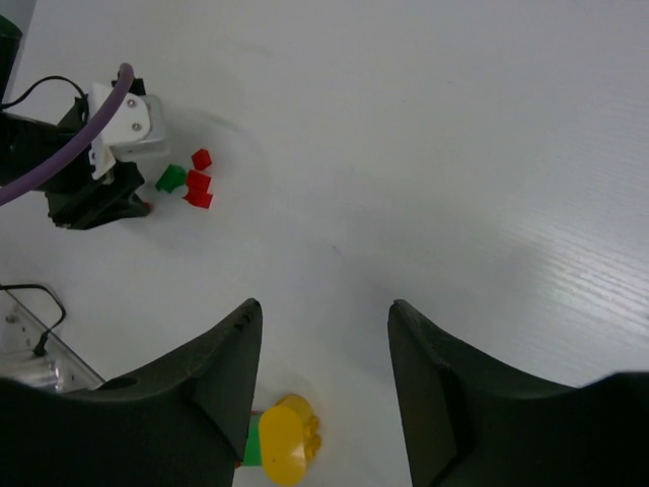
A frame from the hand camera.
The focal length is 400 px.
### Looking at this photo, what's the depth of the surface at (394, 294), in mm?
approximately 318 millimeters

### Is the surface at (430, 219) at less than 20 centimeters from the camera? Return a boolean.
false

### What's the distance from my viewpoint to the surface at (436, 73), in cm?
approximately 31.1 centimeters

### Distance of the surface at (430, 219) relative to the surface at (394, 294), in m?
approximately 0.065 meters

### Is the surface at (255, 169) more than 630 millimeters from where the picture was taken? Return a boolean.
false

